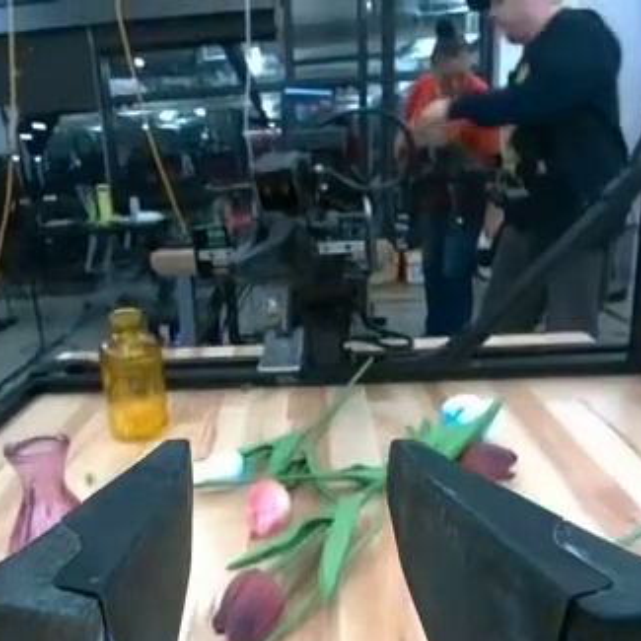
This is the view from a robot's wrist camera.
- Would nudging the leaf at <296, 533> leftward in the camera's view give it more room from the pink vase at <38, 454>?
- No.
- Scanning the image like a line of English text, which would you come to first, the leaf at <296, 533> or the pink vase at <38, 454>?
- The pink vase.
